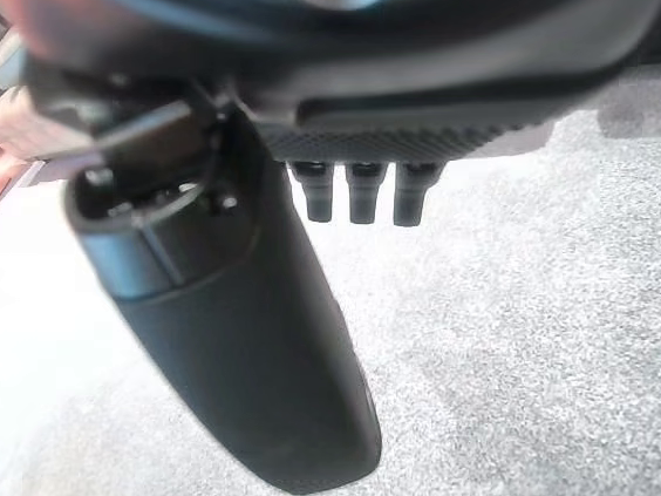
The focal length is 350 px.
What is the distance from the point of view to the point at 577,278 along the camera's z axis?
1.457 ft

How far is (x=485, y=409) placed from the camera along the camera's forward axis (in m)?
0.42

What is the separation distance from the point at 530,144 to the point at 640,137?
0.468ft

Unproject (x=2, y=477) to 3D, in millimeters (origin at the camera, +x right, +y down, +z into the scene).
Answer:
(-723, 507, 780)

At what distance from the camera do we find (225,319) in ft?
0.21

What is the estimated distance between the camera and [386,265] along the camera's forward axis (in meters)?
0.61

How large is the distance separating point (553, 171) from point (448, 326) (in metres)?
0.29

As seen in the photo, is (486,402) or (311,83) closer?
(311,83)

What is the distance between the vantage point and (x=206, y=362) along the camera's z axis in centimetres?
6.7

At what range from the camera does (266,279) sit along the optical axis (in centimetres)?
6.5

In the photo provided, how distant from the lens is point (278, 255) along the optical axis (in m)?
0.07

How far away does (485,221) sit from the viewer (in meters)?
0.56

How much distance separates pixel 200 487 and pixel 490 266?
1.815ft

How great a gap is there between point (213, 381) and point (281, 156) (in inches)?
1.94

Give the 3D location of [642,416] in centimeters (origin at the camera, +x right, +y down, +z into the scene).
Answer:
(31.2, 16.8, 34.8)

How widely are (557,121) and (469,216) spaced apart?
22.1cm

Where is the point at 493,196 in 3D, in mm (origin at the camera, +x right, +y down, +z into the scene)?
(265, -84, 572)

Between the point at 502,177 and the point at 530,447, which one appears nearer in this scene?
the point at 530,447

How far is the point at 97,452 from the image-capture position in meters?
0.69

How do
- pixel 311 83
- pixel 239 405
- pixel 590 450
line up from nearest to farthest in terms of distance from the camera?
1. pixel 311 83
2. pixel 239 405
3. pixel 590 450

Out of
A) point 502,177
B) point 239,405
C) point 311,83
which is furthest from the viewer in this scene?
point 502,177

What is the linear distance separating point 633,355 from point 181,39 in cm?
49.8

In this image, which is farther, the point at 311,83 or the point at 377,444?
the point at 377,444
